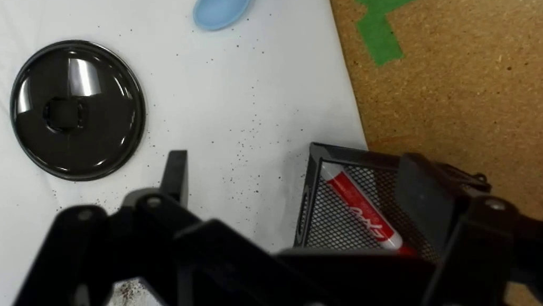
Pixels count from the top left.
**Quick one: is the dark round lid under 0.06 metres wide? Return JSON.**
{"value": false}

**How far is the blue spoon from me, looking through this camera in m? Round it. Return JSON.**
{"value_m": 0.31}

